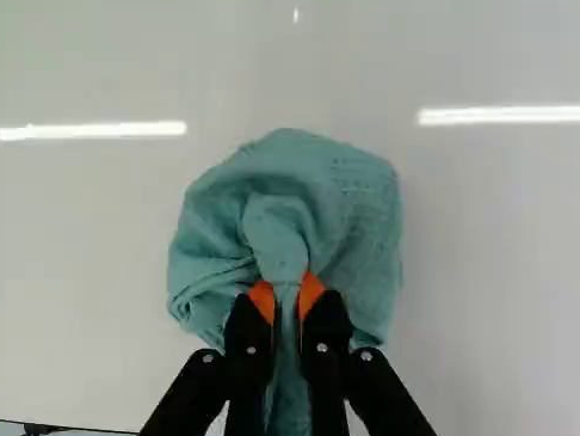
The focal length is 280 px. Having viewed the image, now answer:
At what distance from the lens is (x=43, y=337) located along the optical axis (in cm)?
22.9

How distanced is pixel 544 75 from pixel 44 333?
0.444m

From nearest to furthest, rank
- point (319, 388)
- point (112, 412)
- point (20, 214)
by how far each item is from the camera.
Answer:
1. point (319, 388)
2. point (112, 412)
3. point (20, 214)

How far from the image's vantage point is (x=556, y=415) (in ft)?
0.619

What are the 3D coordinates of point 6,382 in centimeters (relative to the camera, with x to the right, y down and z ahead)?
(-24.6, 14.3, 22.7)

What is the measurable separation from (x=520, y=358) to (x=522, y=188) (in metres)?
0.121

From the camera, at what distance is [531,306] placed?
0.198 metres

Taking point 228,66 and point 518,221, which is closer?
point 518,221

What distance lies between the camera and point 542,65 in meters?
0.215

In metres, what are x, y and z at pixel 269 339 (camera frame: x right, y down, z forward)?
(-0.008, 0.049, 0.112)

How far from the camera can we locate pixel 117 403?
0.713ft

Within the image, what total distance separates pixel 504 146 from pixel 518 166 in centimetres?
1.8

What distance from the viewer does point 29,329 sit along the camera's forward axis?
9.07 inches

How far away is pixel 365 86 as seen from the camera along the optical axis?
0.741 feet

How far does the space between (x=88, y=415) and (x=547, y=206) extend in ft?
1.272

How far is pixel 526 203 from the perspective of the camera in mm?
206

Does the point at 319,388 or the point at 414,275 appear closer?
the point at 319,388
